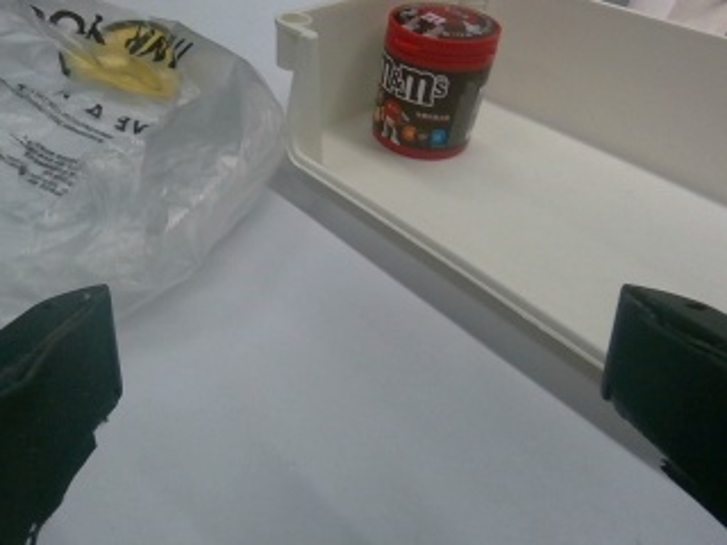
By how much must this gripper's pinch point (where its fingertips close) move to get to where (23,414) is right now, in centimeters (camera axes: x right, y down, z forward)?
(-4.0, 1.1, -5.5)

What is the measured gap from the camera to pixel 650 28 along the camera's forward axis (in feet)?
1.011

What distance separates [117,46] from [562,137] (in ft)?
1.097

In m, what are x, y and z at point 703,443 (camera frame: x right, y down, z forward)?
(0.047, 0.024, 0.073)

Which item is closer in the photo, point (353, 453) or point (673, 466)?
point (673, 466)

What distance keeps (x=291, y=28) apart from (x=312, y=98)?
3.5 centimetres

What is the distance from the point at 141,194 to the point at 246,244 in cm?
6.0

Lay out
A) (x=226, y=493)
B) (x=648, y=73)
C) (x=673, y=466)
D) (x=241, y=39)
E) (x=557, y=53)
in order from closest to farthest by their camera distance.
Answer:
(x=673, y=466)
(x=226, y=493)
(x=648, y=73)
(x=557, y=53)
(x=241, y=39)

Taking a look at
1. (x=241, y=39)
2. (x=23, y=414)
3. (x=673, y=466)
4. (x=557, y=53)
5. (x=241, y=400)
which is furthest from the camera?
(x=241, y=39)

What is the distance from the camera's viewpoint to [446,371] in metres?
0.209

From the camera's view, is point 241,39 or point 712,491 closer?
point 712,491

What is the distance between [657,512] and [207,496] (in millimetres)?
155

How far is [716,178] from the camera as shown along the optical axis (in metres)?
0.315

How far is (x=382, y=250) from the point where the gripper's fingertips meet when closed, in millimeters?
142

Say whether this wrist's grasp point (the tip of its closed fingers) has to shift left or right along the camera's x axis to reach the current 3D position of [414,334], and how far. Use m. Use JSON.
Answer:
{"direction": "right", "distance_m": 0.024}

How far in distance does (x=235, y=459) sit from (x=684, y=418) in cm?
14.0

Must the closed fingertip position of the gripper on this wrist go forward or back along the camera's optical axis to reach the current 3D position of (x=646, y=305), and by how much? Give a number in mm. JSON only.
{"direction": "back", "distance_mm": 30}

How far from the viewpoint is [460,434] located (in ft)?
0.623

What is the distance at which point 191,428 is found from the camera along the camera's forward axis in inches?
6.94

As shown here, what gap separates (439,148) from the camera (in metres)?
0.310

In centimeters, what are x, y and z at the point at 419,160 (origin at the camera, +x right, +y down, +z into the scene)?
(3.4, -7.1, 31.6)

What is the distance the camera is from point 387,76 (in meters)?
0.294

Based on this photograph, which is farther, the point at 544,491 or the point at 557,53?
the point at 557,53

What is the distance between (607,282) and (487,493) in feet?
0.442

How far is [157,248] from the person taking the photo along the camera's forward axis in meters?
0.179

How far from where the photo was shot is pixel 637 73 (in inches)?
12.66

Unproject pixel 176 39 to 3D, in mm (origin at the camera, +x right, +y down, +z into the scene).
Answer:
(-121, -150, 307)
